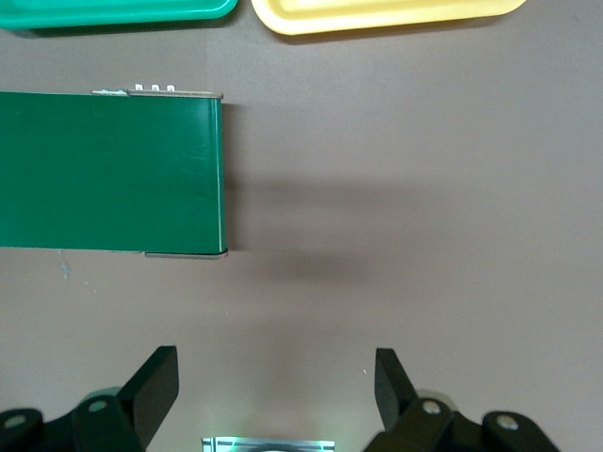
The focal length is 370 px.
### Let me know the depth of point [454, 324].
474 millimetres

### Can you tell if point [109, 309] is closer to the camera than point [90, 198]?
no

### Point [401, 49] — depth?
370 millimetres

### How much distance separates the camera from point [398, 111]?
390 millimetres

